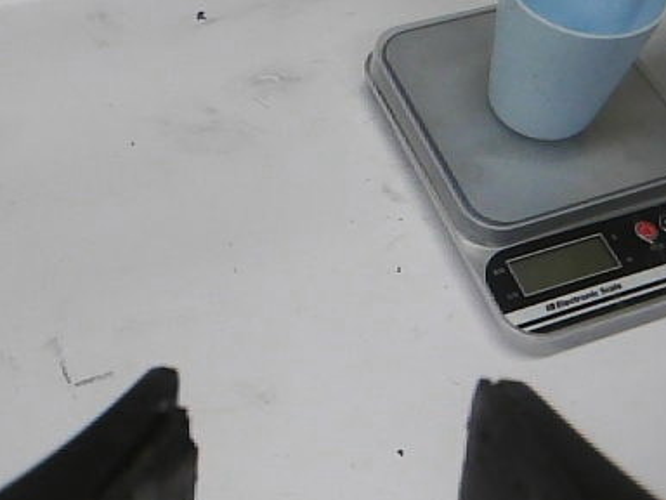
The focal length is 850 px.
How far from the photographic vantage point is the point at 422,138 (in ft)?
1.43

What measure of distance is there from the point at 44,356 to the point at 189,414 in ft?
0.24

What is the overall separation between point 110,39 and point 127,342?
0.21 meters

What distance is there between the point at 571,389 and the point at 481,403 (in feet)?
0.98

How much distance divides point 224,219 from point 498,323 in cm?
15.1

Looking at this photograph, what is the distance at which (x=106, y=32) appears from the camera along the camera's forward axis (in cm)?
51.8

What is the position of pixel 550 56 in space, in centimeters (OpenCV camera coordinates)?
(9.7, -8.7, 37.9)

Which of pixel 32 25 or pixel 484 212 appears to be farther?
pixel 32 25

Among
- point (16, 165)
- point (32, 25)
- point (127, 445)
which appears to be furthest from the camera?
point (32, 25)

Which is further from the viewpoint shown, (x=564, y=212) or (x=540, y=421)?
(x=564, y=212)

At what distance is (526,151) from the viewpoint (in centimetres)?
43.3

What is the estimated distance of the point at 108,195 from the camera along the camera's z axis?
0.45 metres

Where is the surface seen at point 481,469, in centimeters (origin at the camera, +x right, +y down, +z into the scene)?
(2.1, 3.1, 11.9)

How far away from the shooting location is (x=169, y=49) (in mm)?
513

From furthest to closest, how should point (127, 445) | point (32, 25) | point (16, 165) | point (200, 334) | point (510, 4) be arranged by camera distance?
1. point (32, 25)
2. point (16, 165)
3. point (200, 334)
4. point (510, 4)
5. point (127, 445)

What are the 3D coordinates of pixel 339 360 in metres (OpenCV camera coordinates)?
(0.003, 0.052, 0.404)

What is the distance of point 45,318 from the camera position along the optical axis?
0.41 m

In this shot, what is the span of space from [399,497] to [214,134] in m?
0.22

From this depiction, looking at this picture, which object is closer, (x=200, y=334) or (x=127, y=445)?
(x=127, y=445)

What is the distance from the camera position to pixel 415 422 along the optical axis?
389 mm

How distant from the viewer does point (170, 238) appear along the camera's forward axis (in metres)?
0.44

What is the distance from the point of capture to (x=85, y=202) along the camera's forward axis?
0.45 m

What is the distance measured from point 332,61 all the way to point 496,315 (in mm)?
201
